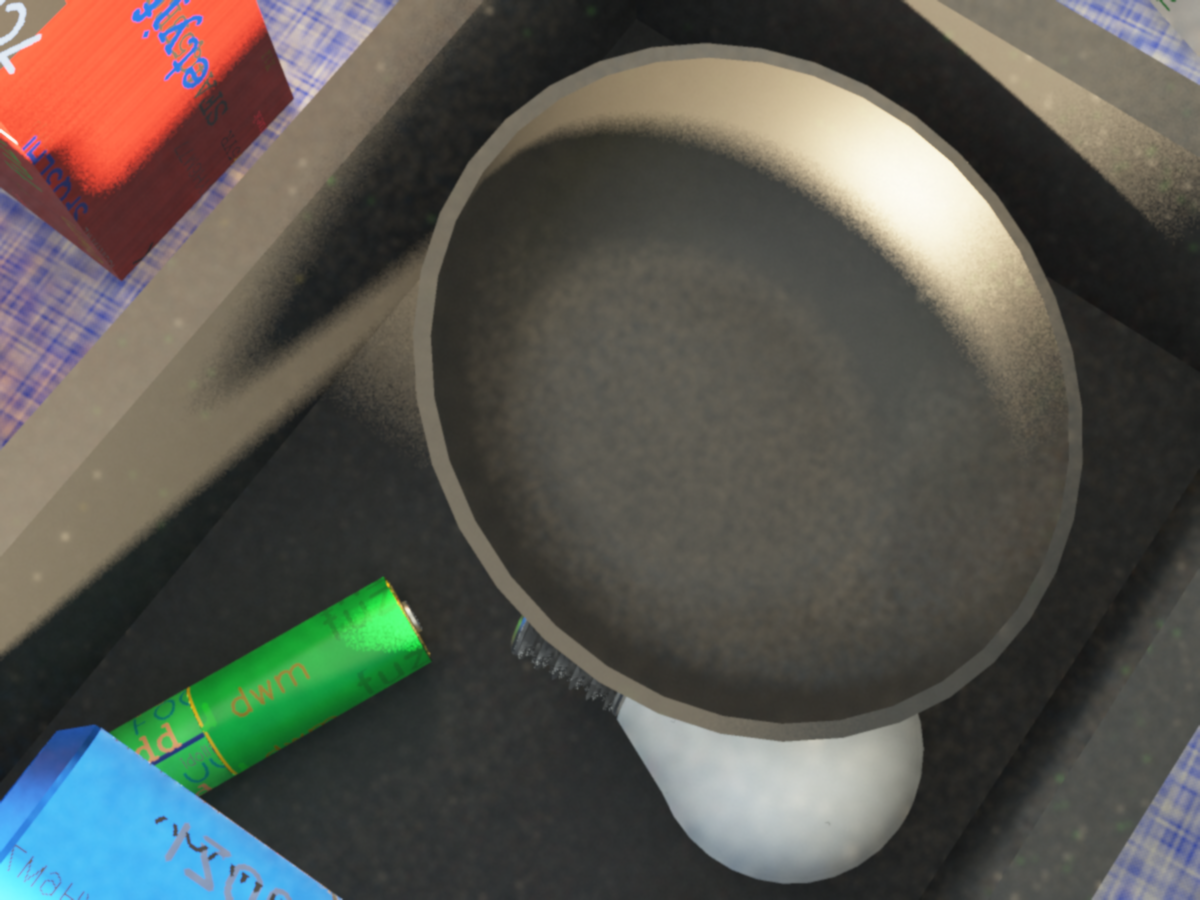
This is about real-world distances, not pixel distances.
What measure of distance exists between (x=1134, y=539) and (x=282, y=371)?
192 mm

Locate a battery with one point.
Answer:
[280, 690]

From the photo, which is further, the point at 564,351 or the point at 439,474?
the point at 564,351

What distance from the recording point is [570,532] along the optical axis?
0.292 meters

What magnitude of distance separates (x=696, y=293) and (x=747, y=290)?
1.1cm

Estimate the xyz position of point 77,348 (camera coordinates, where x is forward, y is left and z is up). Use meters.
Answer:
(0.372, 0.124, 0.024)

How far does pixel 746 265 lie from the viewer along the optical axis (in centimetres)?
32.1

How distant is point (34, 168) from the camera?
323 mm

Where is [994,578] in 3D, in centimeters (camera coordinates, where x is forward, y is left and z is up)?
(29.5, -7.4, -2.4)

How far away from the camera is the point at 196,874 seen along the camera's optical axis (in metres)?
0.226

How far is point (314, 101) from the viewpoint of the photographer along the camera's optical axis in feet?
1.004

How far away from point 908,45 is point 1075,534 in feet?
0.375

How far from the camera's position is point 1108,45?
0.307 m

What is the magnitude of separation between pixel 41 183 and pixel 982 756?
236mm

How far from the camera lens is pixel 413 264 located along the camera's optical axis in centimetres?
36.4

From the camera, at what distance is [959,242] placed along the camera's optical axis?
12.33 inches

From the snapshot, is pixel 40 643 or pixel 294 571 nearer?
pixel 40 643

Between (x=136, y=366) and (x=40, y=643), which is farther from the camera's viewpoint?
(x=40, y=643)
